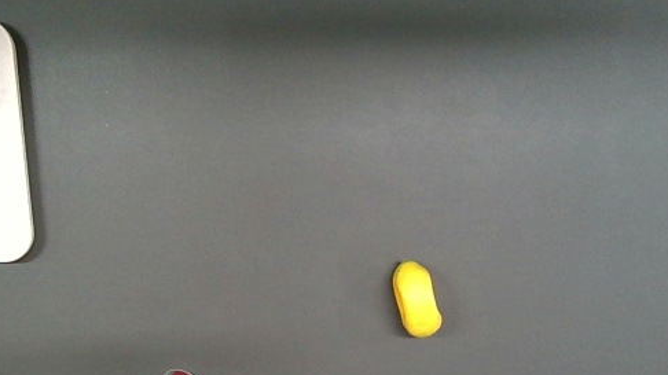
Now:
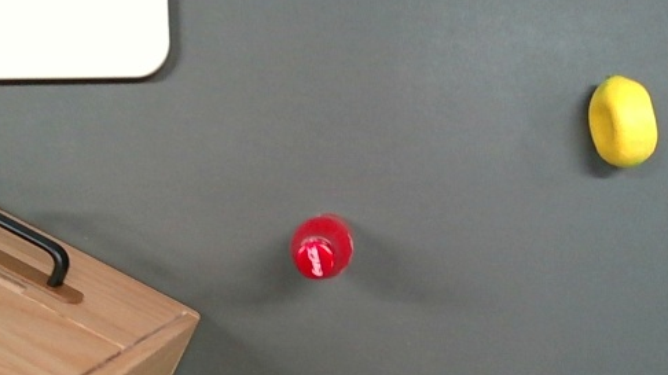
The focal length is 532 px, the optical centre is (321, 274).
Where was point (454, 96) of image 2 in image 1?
[280, 272]
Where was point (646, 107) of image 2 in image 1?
[428, 293]
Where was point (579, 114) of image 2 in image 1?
[388, 285]
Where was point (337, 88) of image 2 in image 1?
[180, 267]
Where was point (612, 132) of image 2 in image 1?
[403, 312]
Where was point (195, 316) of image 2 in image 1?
out of view
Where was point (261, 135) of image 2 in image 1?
[118, 305]
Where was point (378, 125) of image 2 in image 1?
[216, 297]
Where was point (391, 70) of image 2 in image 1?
[224, 252]
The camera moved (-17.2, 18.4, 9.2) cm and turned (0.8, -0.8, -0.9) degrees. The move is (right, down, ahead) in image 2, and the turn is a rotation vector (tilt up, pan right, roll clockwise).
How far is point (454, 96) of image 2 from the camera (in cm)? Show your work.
In image 1: (280, 272)
Lens distortion: small
Without the rotation = (280, 272) rotated by (-0.8, 0.8, 0.9) degrees = (287, 279)
Shift in y = 279 - 96 = 183 px
Pixels from centre = 279 - 274 = 5 px
Depth = (focal length × move down - pixels from centre × move ahead) / shift = (532 × 18.4 - 5 × 9.2) / 183 = (9788.8 - 46) / 183 = 9742.8 / 183 = 53.2 cm
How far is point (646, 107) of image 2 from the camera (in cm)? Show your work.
In image 1: (428, 293)
Lens distortion: small
Without the rotation = (428, 293) rotated by (-0.8, 0.8, 0.9) degrees = (435, 302)
Shift in x = 435 - 646 = -211 px
Pixels from centre = 435 - 321 = 114 px
Depth = (focal length × move right - pixels from centre × move ahead) / shift = (532 × (-17.2) - 114 × 9.2) / (-211) = (-9150.4 - 1048.8) / (-211) = -10199.2 / (-211) = 48.3 cm
